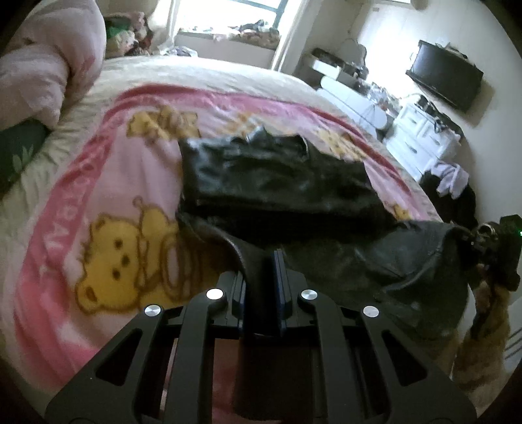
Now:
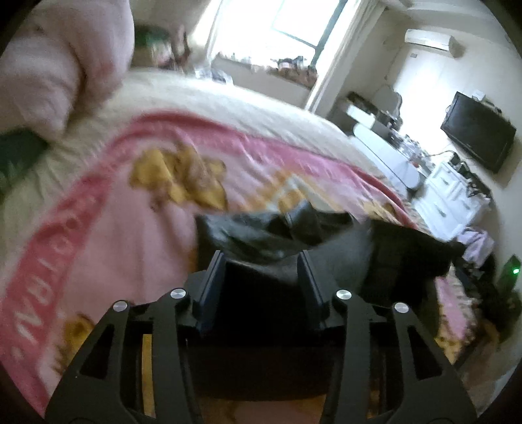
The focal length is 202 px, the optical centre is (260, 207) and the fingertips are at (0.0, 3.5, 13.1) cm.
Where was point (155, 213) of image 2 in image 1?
[149, 147]
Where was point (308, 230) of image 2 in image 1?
[263, 143]
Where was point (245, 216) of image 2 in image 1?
[214, 138]
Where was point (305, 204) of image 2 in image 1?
[260, 128]
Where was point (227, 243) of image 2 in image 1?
[200, 148]
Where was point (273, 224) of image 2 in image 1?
[235, 140]
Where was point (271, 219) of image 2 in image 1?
[233, 138]
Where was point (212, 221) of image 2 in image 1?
[189, 140]
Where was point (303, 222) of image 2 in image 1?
[259, 139]
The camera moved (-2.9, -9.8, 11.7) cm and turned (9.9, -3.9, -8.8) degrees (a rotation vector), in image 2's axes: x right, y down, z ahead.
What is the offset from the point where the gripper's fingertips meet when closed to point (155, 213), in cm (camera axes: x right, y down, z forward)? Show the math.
Match in image 1: (149, 147)
Lens distortion: too large to triangulate
Estimated depth ≈ 27.2 cm
Right of the camera ≈ -15.7 cm
Down from the camera ≈ 0.8 cm
From the fingertips = (right, down, depth) - fingertips = (-15.7, 0.8, 27.2) - (0.0, 3.5, 13.1) = (-15.7, -2.7, 14.1) cm
Is that point where the fingertips would close? no
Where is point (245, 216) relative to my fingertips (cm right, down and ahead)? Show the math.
Match in image 1: (214, 138)
Lens distortion: too large to triangulate
Estimated depth ≈ 30.8 cm
Right of the camera = (x - centre x) · depth / focal length = (245 - 260) · 30.8 / 202 = -2.3 cm
Down from the camera = (y - centre y) · depth / focal length = (216 - 207) · 30.8 / 202 = 1.4 cm
From the fingertips = (right, down, depth) - fingertips = (-2.3, 1.4, 30.8) - (0.0, 3.5, 13.1) = (-2.3, -2.1, 17.7) cm
Is that point where the fingertips would close? no
